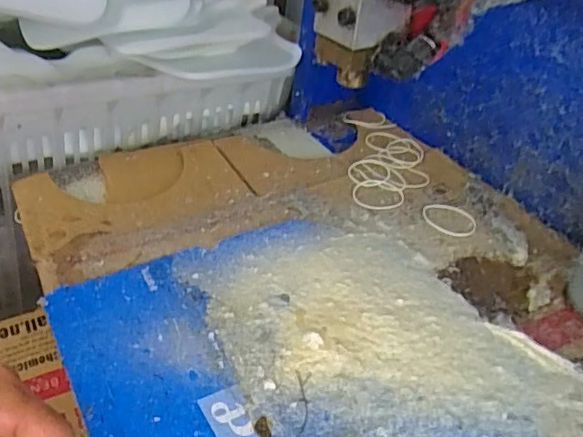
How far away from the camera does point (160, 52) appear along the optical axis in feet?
1.974

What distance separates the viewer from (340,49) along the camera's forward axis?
28.9 cm

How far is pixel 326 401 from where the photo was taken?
41.5 cm

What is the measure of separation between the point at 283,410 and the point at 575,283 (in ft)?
0.926

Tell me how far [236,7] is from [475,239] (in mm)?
401

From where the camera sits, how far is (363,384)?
0.429 metres

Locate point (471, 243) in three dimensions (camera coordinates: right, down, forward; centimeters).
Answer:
(17.1, 2.3, 58.4)

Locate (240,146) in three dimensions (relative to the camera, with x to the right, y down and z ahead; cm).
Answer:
(-6.2, -8.7, 66.8)

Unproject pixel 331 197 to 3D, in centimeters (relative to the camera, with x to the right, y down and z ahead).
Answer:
(4.0, -2.3, 61.3)

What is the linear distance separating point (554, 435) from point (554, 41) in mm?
346

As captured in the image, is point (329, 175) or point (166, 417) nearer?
point (166, 417)

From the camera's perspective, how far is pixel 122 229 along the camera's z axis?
1.752 ft

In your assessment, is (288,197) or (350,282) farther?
(288,197)

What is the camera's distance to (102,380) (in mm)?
402

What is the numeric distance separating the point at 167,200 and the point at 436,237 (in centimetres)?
27.5

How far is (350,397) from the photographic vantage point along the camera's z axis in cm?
42.1

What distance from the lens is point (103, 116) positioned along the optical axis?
630 millimetres

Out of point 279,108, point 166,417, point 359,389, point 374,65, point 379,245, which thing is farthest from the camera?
point 279,108

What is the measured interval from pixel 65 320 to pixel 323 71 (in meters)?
0.458

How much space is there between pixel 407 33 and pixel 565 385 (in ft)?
1.016

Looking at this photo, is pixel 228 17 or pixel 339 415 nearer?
pixel 339 415

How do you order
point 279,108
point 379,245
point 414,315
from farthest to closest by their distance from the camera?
point 279,108
point 379,245
point 414,315

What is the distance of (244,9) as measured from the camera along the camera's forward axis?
0.714m
